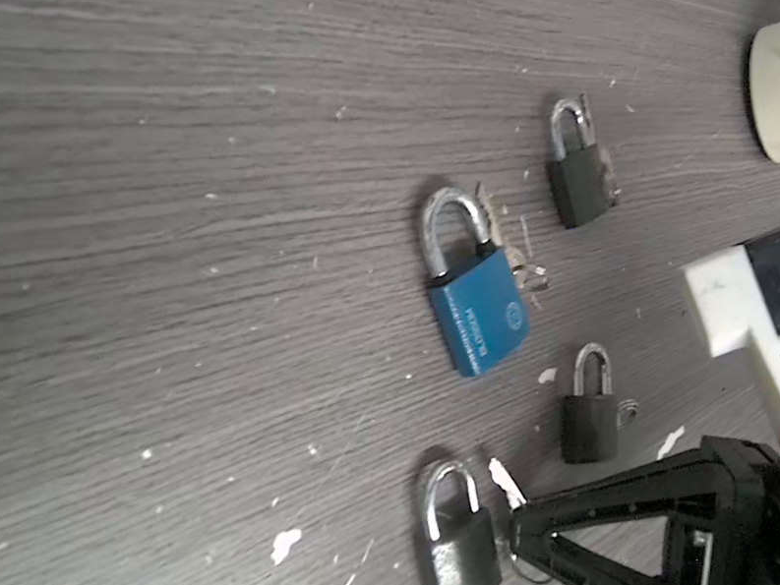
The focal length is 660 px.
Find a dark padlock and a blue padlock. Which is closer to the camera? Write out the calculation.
Dark padlock: at (587, 426), depth ~ 29.4 cm
Blue padlock: at (475, 295), depth ~ 24.1 cm
Depths: 24.1 < 29.4
Answer: blue padlock
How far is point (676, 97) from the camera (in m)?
0.38
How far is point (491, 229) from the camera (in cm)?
26.7
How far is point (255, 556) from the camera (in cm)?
19.5
